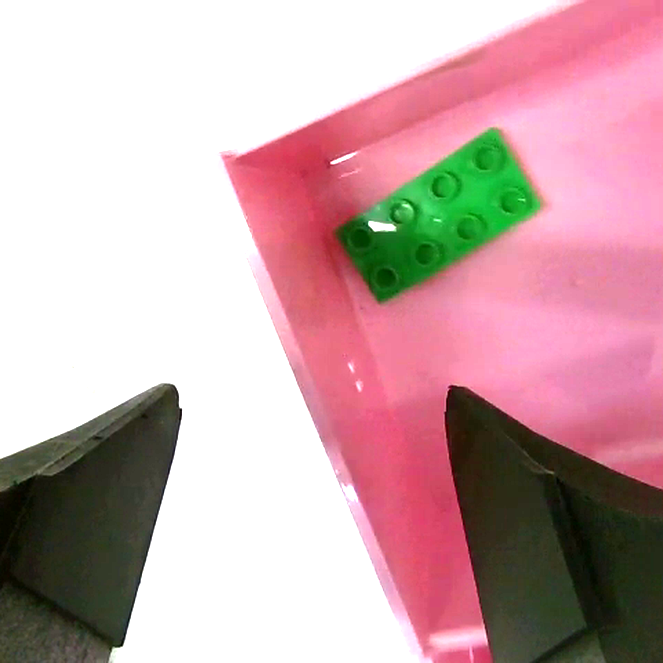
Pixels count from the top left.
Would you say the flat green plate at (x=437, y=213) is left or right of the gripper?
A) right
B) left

A

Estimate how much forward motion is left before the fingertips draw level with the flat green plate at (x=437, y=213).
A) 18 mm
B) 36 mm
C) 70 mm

C

